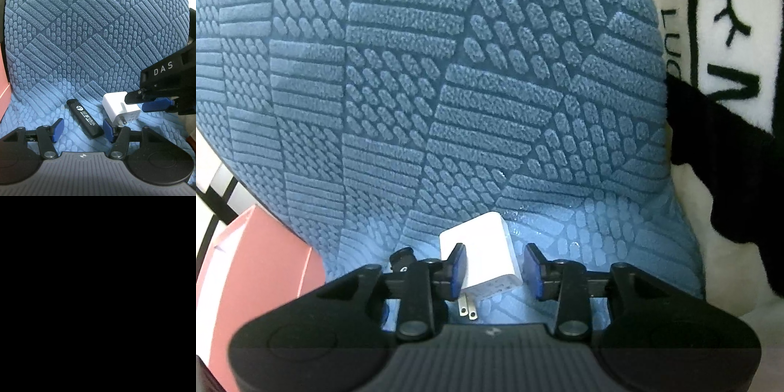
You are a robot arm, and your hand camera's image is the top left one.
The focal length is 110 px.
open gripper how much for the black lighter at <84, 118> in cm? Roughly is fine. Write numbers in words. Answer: Two centimetres.
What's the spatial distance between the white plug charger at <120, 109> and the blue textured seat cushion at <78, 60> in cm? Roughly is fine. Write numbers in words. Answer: Eleven centimetres.
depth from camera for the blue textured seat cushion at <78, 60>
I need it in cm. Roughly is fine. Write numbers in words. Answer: Nineteen centimetres.
